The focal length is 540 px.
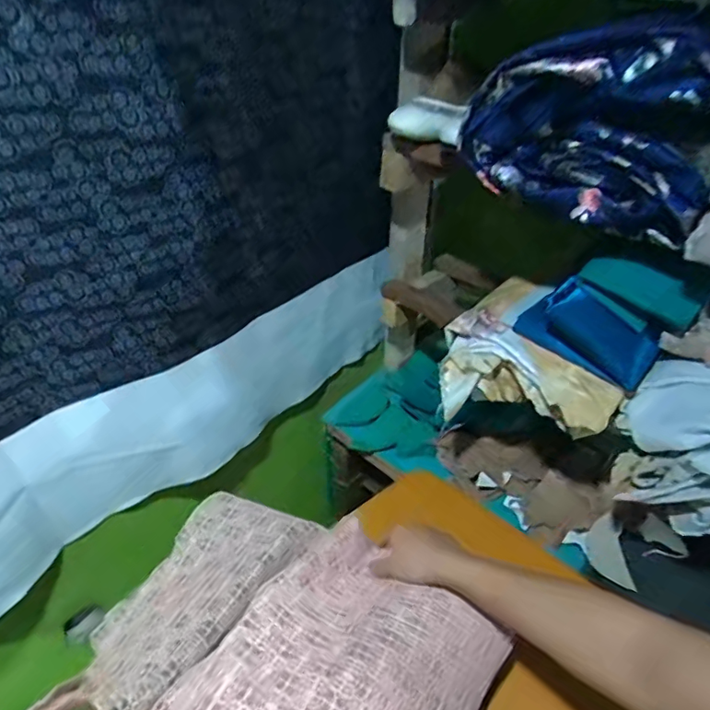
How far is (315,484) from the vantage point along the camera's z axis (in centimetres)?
118.8

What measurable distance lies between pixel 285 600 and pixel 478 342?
16.19 inches

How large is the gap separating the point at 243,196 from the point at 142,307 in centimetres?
19.9

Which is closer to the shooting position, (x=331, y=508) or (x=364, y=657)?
(x=364, y=657)

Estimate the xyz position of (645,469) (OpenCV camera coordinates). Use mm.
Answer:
(356, 140, 649)

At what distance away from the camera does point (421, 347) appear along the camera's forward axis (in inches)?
43.04

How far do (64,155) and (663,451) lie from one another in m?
0.723

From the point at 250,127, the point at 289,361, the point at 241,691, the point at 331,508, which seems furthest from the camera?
the point at 331,508

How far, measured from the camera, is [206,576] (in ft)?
1.999

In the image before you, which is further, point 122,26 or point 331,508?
point 331,508

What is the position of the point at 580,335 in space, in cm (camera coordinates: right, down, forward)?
(28.4, -2.4, 67.1)

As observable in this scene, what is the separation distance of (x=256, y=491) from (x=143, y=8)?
887 millimetres

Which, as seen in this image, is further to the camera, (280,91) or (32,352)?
(280,91)

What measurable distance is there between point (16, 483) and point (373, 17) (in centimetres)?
77.8

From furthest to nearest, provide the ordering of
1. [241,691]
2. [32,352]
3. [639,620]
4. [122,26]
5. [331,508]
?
[331,508], [32,352], [122,26], [241,691], [639,620]

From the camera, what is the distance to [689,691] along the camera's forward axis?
1.126ft

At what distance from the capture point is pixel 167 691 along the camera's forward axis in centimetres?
48.0

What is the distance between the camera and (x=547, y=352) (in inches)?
27.66

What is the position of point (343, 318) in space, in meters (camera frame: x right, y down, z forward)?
(-0.022, -0.074, 1.082)

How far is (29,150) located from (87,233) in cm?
9.7

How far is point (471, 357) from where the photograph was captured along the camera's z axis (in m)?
0.744

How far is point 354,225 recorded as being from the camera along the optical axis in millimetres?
929

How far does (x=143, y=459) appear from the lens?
81.8 centimetres
